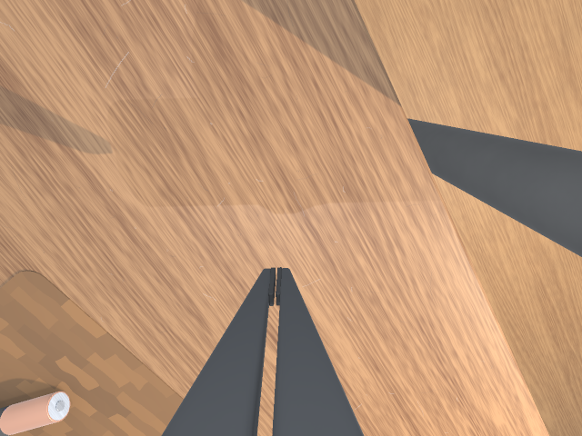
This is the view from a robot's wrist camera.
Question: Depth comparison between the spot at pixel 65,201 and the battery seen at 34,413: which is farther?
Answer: The more distant is the battery seen at 34,413.

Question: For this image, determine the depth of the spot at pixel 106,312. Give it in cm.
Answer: Depth: 24.3 cm.

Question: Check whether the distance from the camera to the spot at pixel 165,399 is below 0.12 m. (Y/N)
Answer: N

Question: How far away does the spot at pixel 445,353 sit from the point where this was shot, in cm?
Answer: 25.2 cm or so.

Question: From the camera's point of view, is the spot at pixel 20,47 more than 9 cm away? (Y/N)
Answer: Y

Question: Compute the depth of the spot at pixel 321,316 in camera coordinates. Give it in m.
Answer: The depth is 0.242 m.

